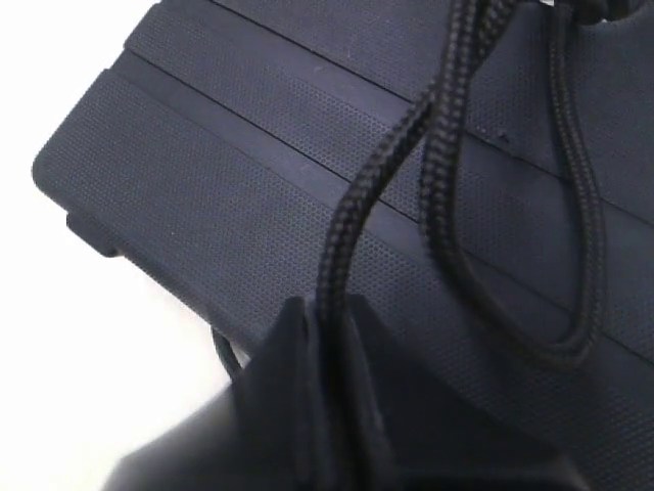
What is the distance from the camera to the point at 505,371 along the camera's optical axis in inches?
6.14

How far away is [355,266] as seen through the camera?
17.5 cm

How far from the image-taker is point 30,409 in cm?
26.6

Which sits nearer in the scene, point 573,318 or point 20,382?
point 573,318

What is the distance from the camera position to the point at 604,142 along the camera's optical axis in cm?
16.9

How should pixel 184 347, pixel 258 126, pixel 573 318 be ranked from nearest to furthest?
pixel 573 318 < pixel 258 126 < pixel 184 347

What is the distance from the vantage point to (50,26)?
13.22 inches

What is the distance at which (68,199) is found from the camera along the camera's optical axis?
21.0 centimetres

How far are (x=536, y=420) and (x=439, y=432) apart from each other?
0.104 m

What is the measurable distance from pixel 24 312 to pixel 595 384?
0.281m

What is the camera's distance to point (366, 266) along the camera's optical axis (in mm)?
175

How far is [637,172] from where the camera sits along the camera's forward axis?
16.4 cm

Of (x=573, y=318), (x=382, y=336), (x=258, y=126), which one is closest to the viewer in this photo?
(x=382, y=336)

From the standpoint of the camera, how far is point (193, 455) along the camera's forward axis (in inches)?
2.30

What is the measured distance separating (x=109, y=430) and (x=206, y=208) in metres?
0.137

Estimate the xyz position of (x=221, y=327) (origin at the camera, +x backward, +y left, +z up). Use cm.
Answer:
(-18.0, 3.7, -3.7)

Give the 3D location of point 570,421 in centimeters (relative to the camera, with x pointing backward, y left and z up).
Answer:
(-14.8, -7.2, -5.8)

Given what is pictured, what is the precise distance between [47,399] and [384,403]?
0.836ft

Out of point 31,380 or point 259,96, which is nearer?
point 259,96

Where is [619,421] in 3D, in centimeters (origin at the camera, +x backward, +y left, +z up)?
(-14.6, -8.4, -5.7)

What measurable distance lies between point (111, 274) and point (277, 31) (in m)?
0.158

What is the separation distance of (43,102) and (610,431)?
341 mm

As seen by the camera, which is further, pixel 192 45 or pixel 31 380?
pixel 31 380
